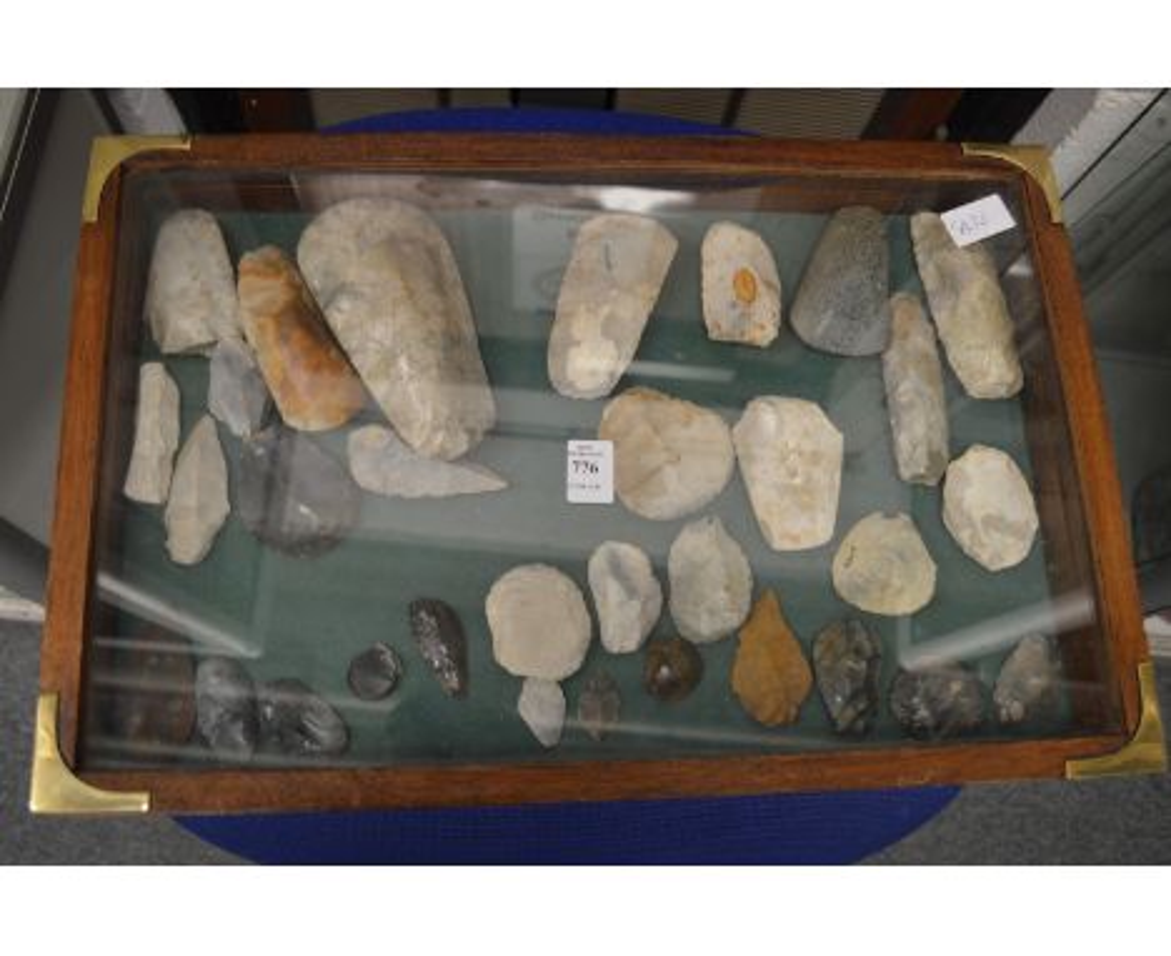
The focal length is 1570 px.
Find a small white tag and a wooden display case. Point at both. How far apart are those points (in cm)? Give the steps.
Small white tag: at (977, 221), depth ≈ 95.7 cm
Wooden display case: at (561, 536), depth ≈ 91.2 cm
Gap across the image ≈ 31.6 cm
Depth gap = 95.7 − 91.2 = 4.5 cm
Total distance = √(gap across the image² + depth gap²) = √(31.6² + 4.5²) = 31.9 cm
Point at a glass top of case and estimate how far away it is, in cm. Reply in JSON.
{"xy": [696, 471], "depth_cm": 92.6}
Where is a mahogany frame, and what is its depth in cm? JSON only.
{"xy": [604, 779], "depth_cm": 83.5}
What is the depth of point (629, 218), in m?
0.95
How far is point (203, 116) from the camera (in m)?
1.09
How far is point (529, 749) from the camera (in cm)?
86.6
